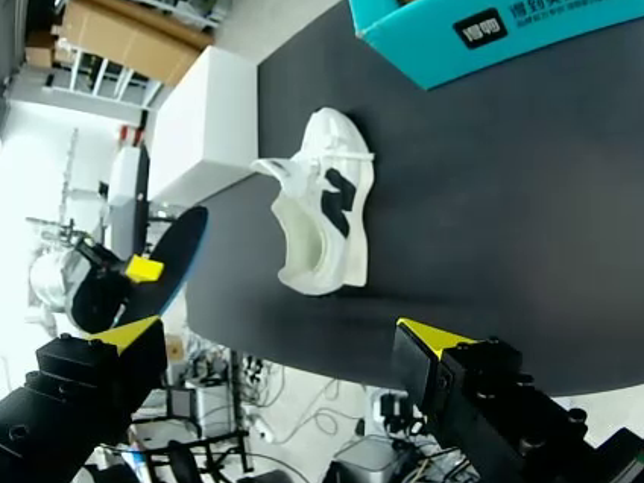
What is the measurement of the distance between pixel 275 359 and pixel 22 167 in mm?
4930

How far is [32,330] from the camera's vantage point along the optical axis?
1.01 m

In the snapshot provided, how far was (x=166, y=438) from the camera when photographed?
2010 mm

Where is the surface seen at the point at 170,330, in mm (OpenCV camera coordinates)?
(-1522, 950, 2968)

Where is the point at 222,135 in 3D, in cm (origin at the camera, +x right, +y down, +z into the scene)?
(-20.5, -21.9, 62.1)

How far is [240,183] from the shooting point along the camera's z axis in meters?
0.73

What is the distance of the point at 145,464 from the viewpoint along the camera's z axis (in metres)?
1.33

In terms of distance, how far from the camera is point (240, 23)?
2489 millimetres

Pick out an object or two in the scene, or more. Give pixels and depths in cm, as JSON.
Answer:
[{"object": "shoe", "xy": [325, 210], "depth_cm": 43.2}, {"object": "shoebox", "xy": [508, 6], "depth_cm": 22.5}]

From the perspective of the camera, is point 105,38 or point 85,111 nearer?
point 105,38

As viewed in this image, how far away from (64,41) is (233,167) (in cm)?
415.7

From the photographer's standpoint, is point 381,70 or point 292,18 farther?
point 292,18

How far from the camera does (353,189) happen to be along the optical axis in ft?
1.50

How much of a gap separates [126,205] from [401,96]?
1787mm

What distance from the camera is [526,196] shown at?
31.5cm

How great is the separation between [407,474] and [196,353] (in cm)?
182.9

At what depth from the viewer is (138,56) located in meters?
2.77

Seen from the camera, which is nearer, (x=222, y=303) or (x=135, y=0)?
(x=222, y=303)
